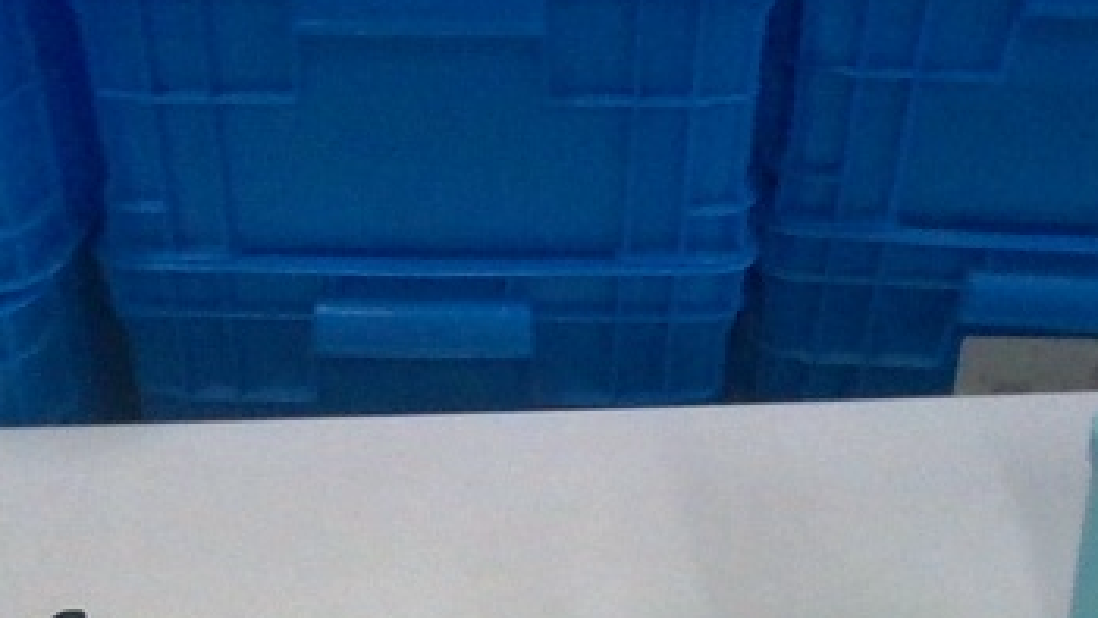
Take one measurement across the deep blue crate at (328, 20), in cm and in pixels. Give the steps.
Actual span ≈ 29.2 cm
Opposite edges: (79, 20), (763, 20)
Span in pixels = 763 - 79 = 684 px
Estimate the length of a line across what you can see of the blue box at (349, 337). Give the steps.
Actual span ≈ 29.1 cm
Opposite edges: (130, 337), (726, 337)
Span in pixels = 726 - 130 = 596 px
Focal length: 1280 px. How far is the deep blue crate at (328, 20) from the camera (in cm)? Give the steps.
Depth = focal length × actual span / span in pixels = 1280 × 29.2 / 684 = 54.6 cm
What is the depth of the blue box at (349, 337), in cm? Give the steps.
Depth = focal length × actual span / span in pixels = 1280 × 29.1 / 596 = 62.5 cm
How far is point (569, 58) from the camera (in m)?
0.549
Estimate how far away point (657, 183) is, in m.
0.584
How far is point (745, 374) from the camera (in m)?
0.708
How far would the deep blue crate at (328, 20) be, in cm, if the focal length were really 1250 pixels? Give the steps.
Depth = focal length × actual span / span in pixels = 1250 × 29.2 / 684 = 53.4 cm
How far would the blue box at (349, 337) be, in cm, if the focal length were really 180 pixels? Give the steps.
Depth = focal length × actual span / span in pixels = 180 × 29.1 / 596 = 8.8 cm
